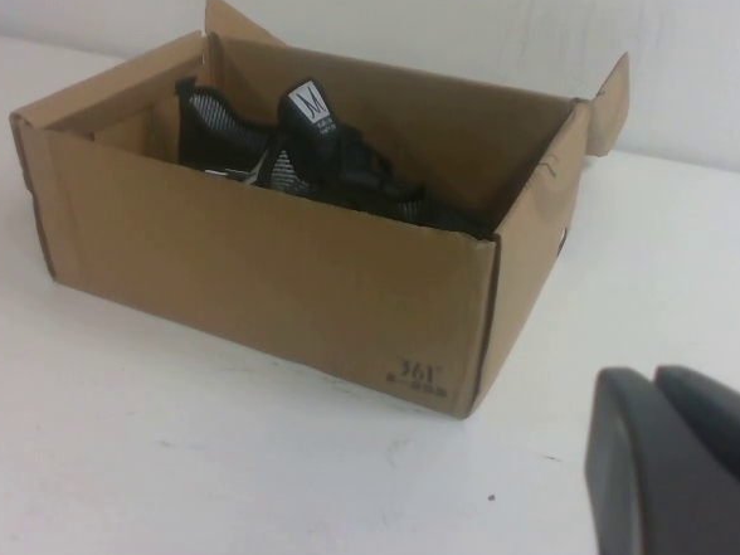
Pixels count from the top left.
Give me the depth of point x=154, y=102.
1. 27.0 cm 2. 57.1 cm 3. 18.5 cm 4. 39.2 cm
2
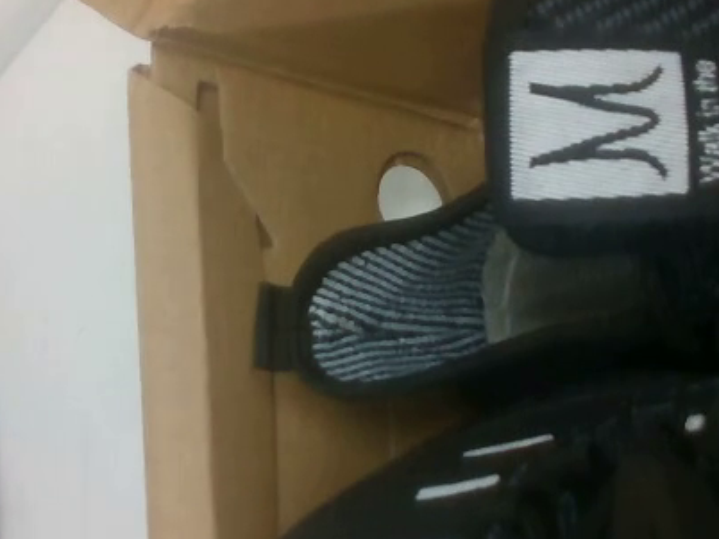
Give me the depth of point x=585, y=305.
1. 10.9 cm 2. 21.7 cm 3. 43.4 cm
2
